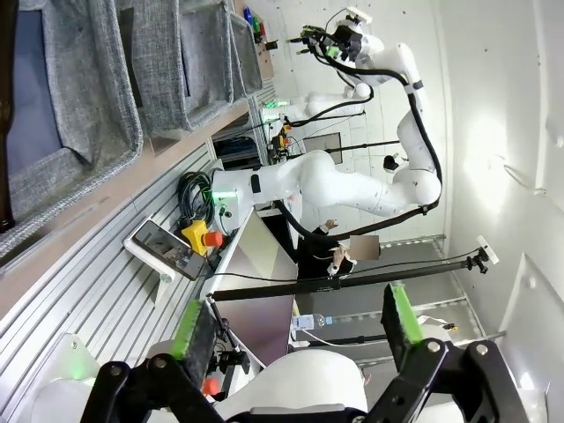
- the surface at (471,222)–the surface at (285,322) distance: 9.0ft
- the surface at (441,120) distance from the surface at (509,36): 5.0ft
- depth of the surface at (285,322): 3.4ft
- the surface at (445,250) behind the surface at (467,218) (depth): 2.2ft
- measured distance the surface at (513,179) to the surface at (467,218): 3.5ft
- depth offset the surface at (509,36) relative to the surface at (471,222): -4.3ft
